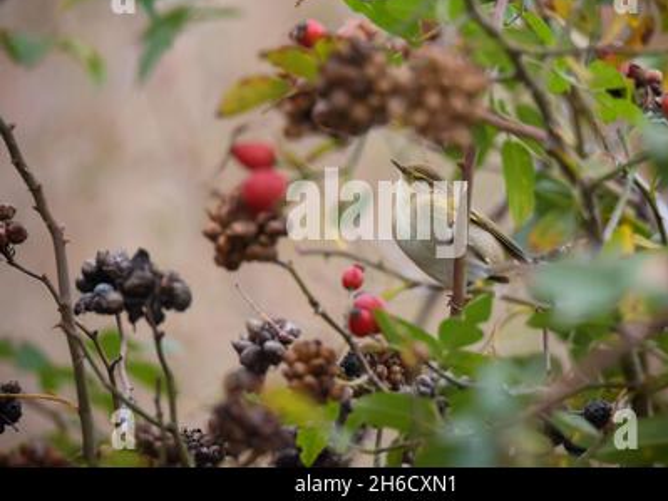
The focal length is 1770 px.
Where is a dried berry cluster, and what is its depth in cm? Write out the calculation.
Position in the image: (390, 92)
Endpoints: (283, 101), (486, 87)
Size in pixels = sqrt((486 - 283)^2 + (101 - 87)^2) = 203 px
True size: about 9.0 cm
Depth = focal length * true size / size in pixels = 1770 * 9.0 / 203 = 78.5 cm
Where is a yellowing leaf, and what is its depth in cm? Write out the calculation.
Position in the image: (251, 94)
Endpoints: (218, 108), (287, 82)
Size in pixels = sqrt((287 - 218)^2 + (108 - 82)^2) = 74 px
True size: about 3.5 cm
Depth = focal length * true size / size in pixels = 1770 * 3.5 / 74 = 83.7 cm
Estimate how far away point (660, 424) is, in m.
0.880
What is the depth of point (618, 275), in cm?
74.0
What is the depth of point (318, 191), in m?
0.903
